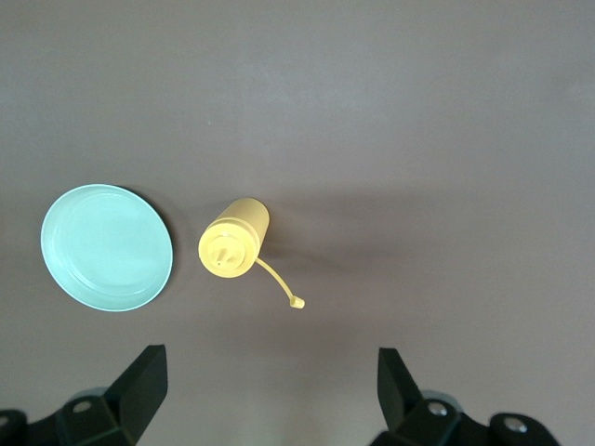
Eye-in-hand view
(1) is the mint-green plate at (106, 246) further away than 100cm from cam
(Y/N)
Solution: N.
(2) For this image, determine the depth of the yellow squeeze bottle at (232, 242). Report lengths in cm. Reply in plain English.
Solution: In this image, the depth of the yellow squeeze bottle at (232, 242) is roughly 37cm.
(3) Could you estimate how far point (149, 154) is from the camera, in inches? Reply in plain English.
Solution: From the viewpoint of this photo, point (149, 154) is 21in away.
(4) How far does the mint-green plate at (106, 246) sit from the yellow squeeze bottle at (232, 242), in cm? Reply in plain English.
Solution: distance from the yellow squeeze bottle at (232, 242) to the mint-green plate at (106, 246) is roughly 29cm
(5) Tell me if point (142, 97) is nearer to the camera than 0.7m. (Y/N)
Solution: Y.
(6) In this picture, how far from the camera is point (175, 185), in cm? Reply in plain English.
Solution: Relative to the camera, point (175, 185) sits at a depth of 53cm.
